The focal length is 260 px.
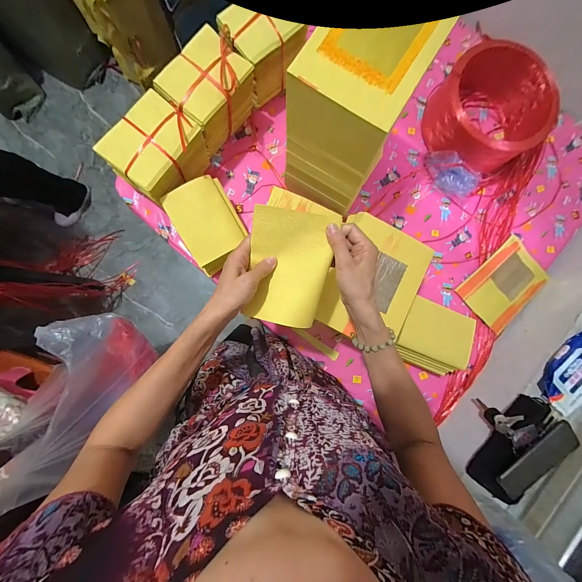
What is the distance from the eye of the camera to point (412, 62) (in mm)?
363

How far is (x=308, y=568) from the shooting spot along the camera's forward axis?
14.7 centimetres

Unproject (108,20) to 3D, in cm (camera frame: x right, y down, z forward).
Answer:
(-71.2, -105.7, 101.3)

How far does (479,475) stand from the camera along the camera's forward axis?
498mm

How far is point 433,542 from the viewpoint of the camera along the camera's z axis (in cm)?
18.3

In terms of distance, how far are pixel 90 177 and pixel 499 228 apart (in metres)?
1.762

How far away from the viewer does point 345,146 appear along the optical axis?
425 millimetres

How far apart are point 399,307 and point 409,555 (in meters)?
0.384

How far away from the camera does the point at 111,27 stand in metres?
1.051

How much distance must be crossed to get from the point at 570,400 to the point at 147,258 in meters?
1.585

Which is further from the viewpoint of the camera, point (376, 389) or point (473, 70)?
point (473, 70)

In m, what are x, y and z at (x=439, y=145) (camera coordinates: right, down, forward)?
(0.395, -0.386, 0.689)

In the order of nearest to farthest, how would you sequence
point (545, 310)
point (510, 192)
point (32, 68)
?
1. point (545, 310)
2. point (510, 192)
3. point (32, 68)

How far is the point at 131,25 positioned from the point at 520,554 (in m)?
1.906

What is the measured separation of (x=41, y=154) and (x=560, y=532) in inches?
86.80

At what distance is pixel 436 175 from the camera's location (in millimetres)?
684

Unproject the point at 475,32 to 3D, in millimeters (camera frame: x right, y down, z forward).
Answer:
(522, -735, 736)

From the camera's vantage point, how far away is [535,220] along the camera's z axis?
2.378ft

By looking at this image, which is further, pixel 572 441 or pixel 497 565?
pixel 572 441

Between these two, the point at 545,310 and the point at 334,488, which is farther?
the point at 545,310

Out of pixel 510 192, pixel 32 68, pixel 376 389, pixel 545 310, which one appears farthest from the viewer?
pixel 32 68

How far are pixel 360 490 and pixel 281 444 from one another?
0.252ft

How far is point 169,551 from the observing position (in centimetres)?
16.0
